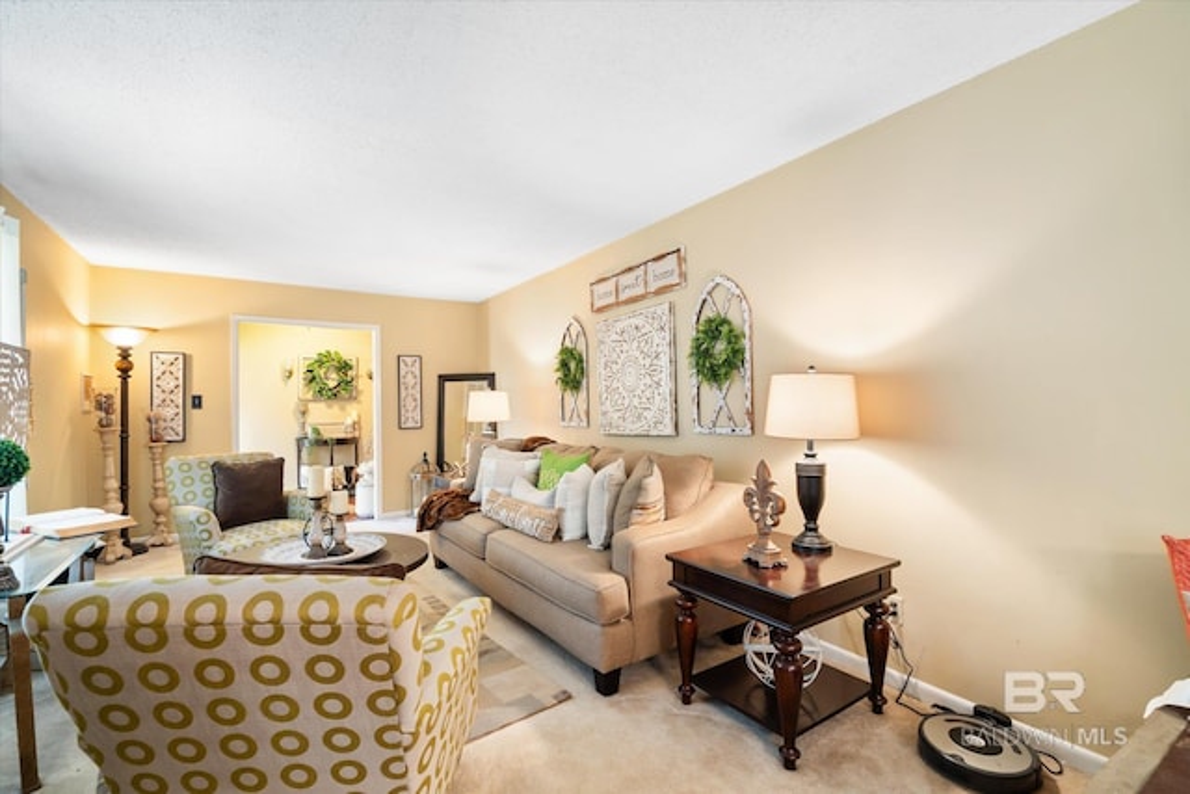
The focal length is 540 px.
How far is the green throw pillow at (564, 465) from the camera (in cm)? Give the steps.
Edge pixels: (539, 459), (590, 459)
True size ≈ 32.8 cm
Apparent size = 590 - 539 = 51 px
Distance = focal length · true size / apparent size = 540 · 32.8 / 51 = 347.3 cm
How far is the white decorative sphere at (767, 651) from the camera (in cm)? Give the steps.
Edge pixels: (743, 655), (822, 655)
True size ≈ 35.2 cm
Apparent size = 822 - 743 = 79 px
Distance = focal length · true size / apparent size = 540 · 35.2 / 79 = 240.6 cm
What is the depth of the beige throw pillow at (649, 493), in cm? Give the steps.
Edge pixels: (650, 460), (650, 524)
True size ≈ 30.5 cm
Apparent size = 524 - 460 = 64 px
Distance = focal length · true size / apparent size = 540 · 30.5 / 64 = 257.3 cm
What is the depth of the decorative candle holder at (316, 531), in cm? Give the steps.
Edge pixels: (319, 495), (317, 559)
True size ≈ 30.0 cm
Apparent size = √((319 - 317)² + (559 - 495)²) = 64 px
Distance = focal length · true size / apparent size = 540 · 30.0 / 64 = 253.1 cm
